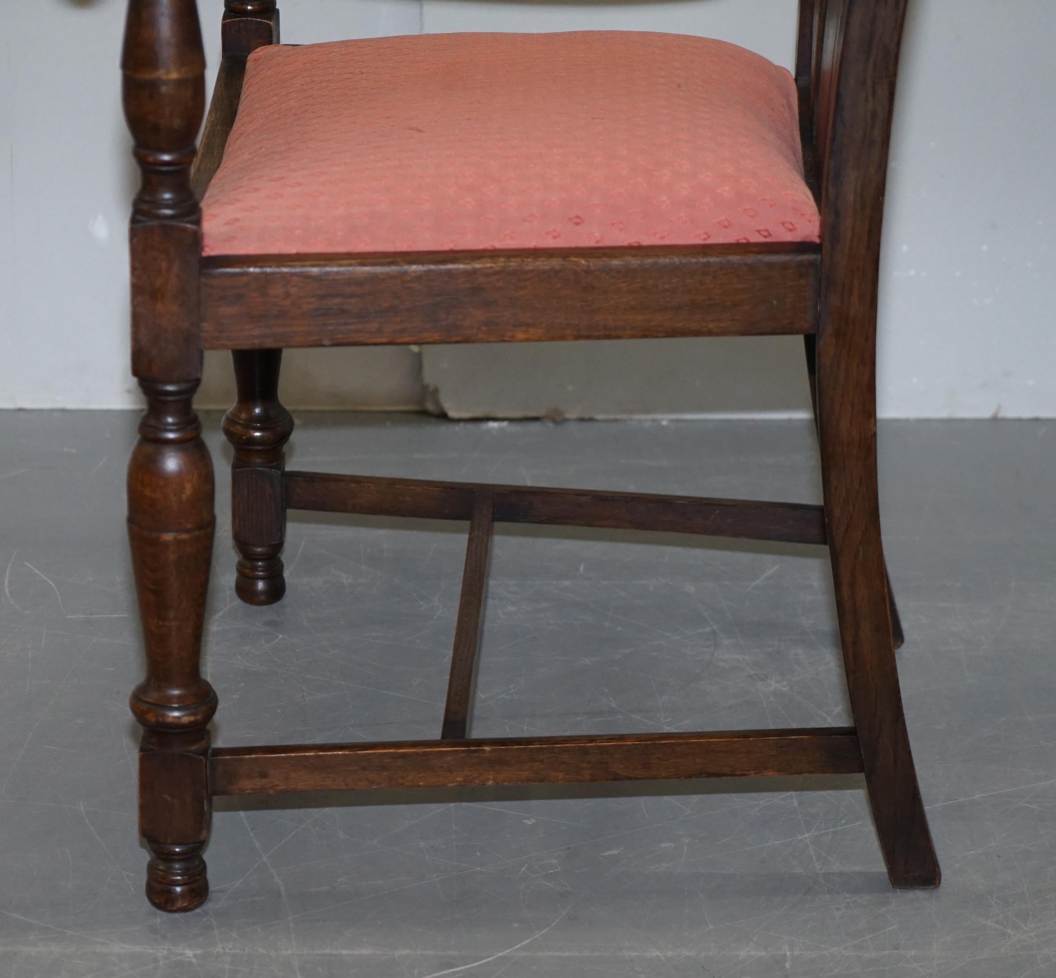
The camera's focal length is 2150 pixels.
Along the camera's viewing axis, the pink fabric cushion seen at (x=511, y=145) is 141.0 centimetres out.
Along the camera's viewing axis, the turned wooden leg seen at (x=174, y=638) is 143.7 centimetres out.
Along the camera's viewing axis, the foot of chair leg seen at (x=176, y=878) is 150.6 centimetres out.
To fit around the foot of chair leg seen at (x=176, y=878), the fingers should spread 4.1 centimetres.
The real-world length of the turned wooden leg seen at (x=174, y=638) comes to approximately 35.0 centimetres.
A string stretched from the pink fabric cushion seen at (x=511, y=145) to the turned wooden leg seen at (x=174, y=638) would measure 39.7 centimetres.
